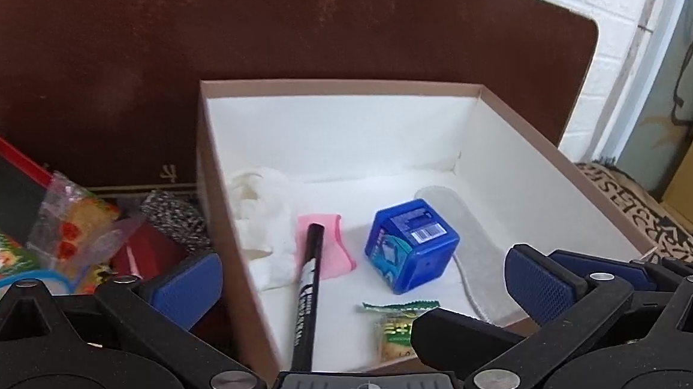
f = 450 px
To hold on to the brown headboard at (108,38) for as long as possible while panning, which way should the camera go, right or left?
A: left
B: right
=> A: left
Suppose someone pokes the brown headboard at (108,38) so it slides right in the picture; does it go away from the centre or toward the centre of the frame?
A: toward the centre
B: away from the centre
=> A: toward the centre
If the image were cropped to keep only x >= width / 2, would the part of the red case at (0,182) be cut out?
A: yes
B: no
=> A: yes
